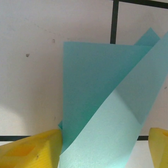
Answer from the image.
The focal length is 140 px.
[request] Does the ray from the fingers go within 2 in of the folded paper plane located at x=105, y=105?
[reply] Yes
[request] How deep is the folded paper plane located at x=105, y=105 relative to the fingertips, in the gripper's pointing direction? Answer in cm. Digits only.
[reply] 1.1
